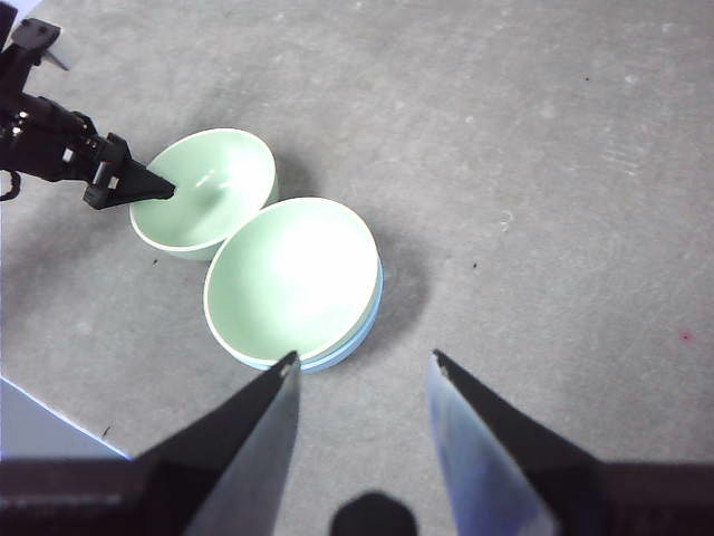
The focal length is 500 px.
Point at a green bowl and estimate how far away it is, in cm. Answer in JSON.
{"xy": [221, 168], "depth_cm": 50.4}
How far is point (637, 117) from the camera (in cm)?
46.6
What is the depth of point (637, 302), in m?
0.38
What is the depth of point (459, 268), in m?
0.42
